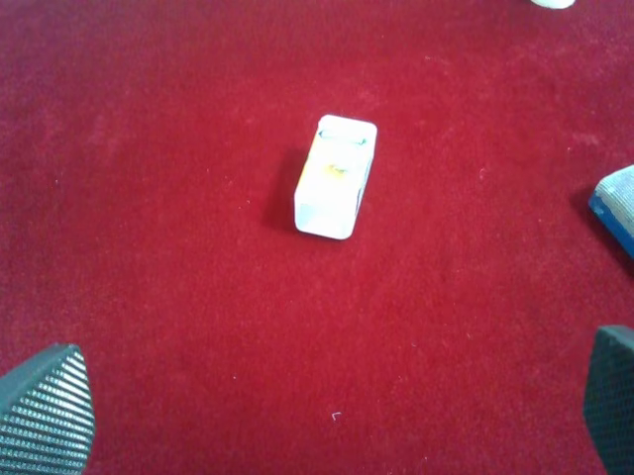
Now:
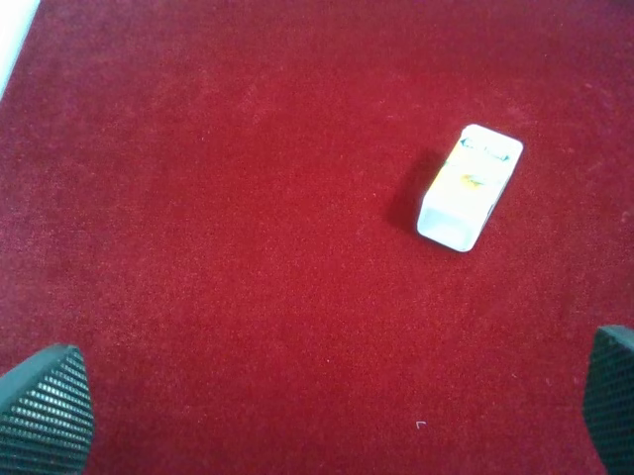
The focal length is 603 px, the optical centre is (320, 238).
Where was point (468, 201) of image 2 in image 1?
[336, 190]
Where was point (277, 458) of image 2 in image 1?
out of view
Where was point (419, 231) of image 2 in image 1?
[298, 228]
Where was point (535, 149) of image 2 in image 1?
[390, 128]
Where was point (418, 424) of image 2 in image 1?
[334, 415]
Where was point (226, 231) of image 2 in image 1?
[102, 271]
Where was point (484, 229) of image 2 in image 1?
[359, 212]
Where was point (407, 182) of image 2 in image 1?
[278, 183]
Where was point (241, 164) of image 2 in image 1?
[104, 200]
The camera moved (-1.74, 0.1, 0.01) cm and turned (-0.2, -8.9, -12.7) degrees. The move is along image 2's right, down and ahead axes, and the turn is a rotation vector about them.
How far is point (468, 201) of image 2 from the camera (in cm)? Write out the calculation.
Same point in image 1: (336, 190)
Lens distortion: small
Without the rotation = (336, 190) rotated by (0.2, 8.9, 12.7) degrees = (441, 202)
Disparity in x = 441 − 468 = -27 px
Pixels from centre = 441 − 320 = 121 px
Depth = (focal length × move right − pixels from centre × move ahead) ÷ disparity = (603 × (-1.74) − 121 × 0.01) ÷ (-27) = (-1049.22 − 1.21) ÷ (-27) = -1050.43 ÷ (-27) = 38.9 cm
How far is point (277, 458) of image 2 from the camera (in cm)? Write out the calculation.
Same point in image 1: out of view, so can't triangulate
Estimated depth ≈ 34.5 cm
